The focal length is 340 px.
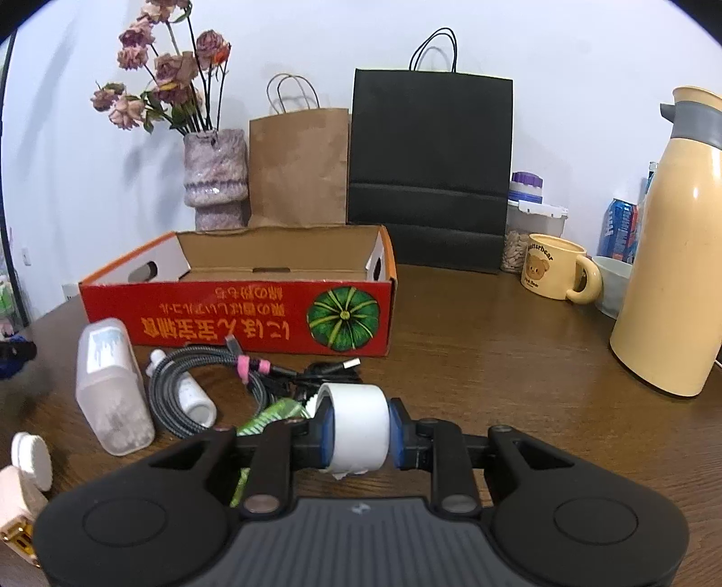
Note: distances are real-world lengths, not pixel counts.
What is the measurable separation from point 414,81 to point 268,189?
33.9 centimetres

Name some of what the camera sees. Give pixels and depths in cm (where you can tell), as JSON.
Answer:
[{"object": "red box", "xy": [235, 316], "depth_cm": 27.8}, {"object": "white tape roll", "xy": [356, 430], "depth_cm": 11.4}, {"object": "frosted plastic container", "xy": [113, 388], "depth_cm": 15.7}, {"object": "small white bottle", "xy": [192, 398], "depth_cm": 19.5}, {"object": "green bottle", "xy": [270, 417]}]

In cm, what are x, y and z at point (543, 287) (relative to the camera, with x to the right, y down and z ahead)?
(26.7, -5.7, 44.1)

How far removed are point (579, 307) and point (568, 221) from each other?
25.6 cm

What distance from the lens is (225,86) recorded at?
55.6cm

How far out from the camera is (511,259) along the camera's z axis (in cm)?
52.5

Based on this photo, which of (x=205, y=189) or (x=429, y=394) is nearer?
(x=429, y=394)

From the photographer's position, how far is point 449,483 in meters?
0.06

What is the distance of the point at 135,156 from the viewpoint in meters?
0.67

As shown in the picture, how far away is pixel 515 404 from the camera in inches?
9.52

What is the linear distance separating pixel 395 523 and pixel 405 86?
1.851ft

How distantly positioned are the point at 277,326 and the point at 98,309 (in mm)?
210

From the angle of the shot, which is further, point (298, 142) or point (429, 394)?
point (298, 142)

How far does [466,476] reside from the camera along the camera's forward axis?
0.217 feet

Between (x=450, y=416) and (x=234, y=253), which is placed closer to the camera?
(x=450, y=416)

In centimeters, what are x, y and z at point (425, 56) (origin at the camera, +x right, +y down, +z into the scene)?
(12.0, -51.0, 47.4)

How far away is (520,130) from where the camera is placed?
506 millimetres

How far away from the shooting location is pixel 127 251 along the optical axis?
0.81 m
